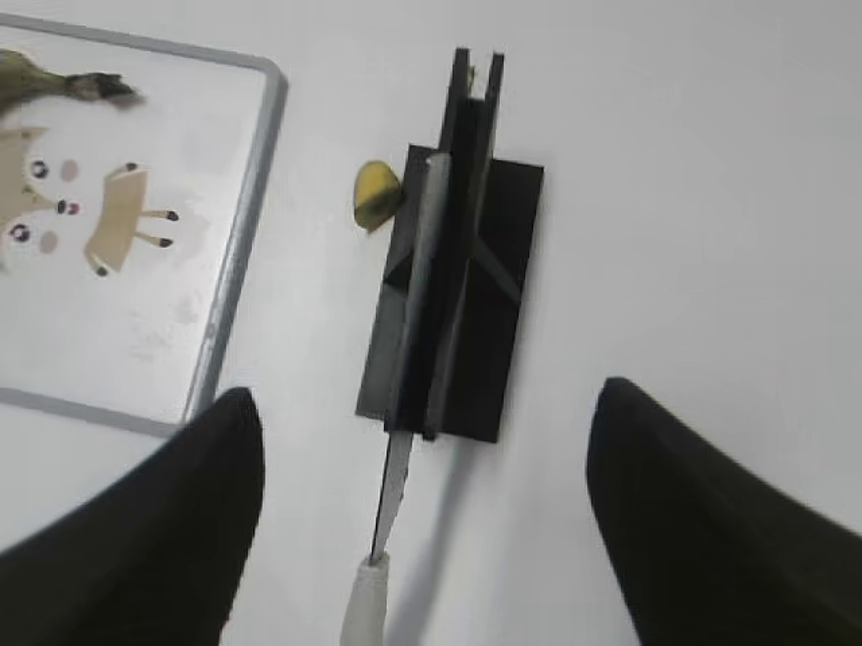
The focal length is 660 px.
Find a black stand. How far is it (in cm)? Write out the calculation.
Location: (453, 337)
Endpoints: (425, 436), (482, 102)
Size in the image = √((482 - 425)² + (436 - 102)²) = 339 px
Physical size ≈ 13.2 cm
Distance from the camera = focal length · physical size / size in the image = 660 · 13.2 / 339 = 25.7 cm
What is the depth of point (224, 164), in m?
0.376
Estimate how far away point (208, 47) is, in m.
0.392
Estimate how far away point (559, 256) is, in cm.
37.0
